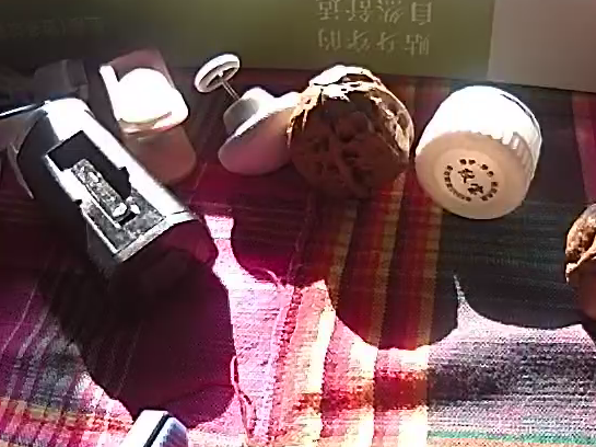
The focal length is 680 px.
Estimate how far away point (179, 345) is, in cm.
13.8
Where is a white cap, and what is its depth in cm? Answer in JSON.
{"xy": [481, 139], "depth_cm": 14.5}
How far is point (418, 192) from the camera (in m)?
0.170
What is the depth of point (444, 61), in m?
0.196
